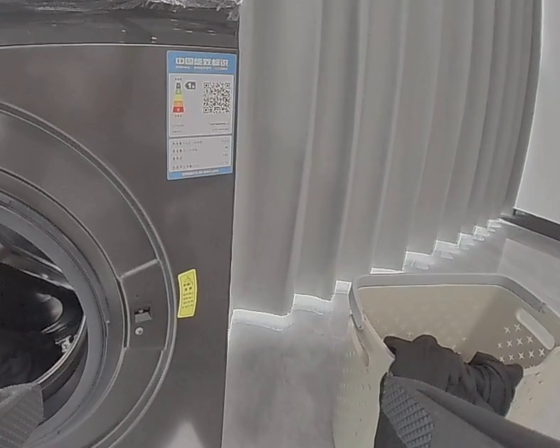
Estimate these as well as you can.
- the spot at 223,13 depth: 27.7 cm
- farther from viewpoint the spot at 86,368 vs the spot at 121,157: The spot at 86,368
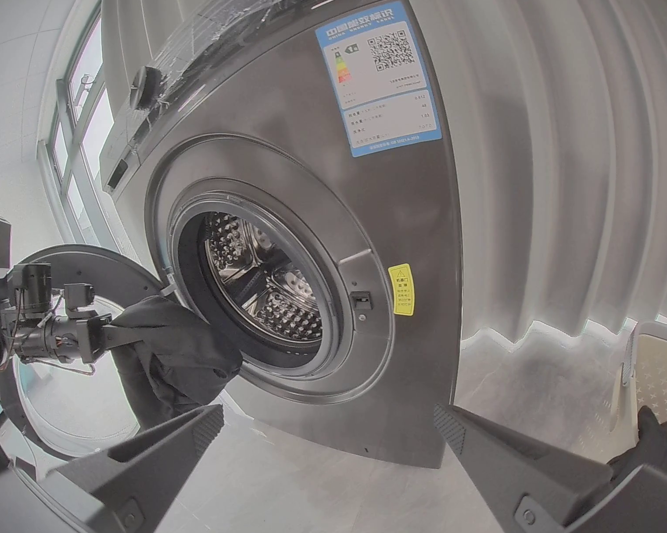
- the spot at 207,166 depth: 23.3 cm
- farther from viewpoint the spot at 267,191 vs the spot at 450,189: The spot at 267,191
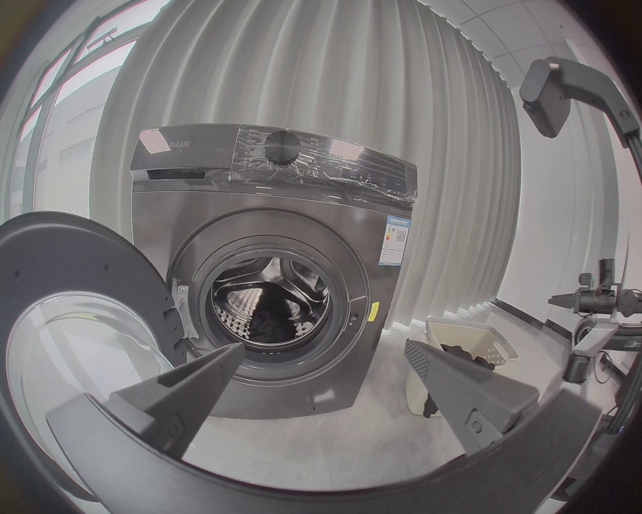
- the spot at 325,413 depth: 51.1 cm
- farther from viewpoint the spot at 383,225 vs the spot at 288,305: The spot at 288,305
